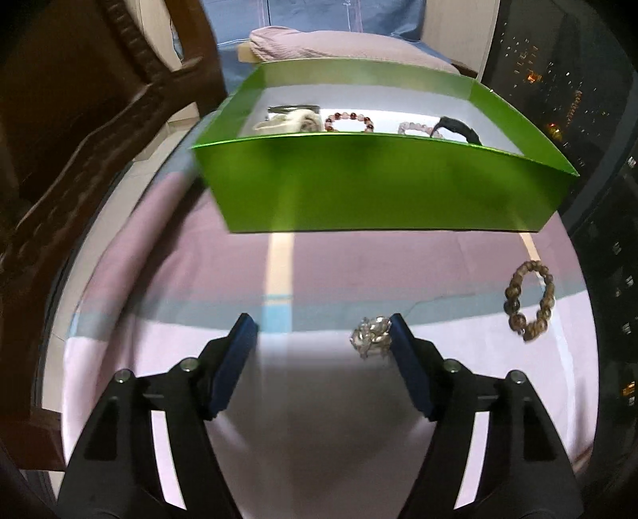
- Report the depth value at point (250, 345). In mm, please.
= 105
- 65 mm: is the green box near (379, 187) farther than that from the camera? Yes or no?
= yes
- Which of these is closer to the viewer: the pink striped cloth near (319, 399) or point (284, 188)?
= pink striped cloth near (319, 399)
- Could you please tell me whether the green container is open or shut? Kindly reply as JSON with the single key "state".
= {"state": "open"}
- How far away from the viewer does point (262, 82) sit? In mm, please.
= 218
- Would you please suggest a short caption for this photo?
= Gripper reaching over jewellery beside a green box
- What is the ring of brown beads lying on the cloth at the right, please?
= A beaded bracelet
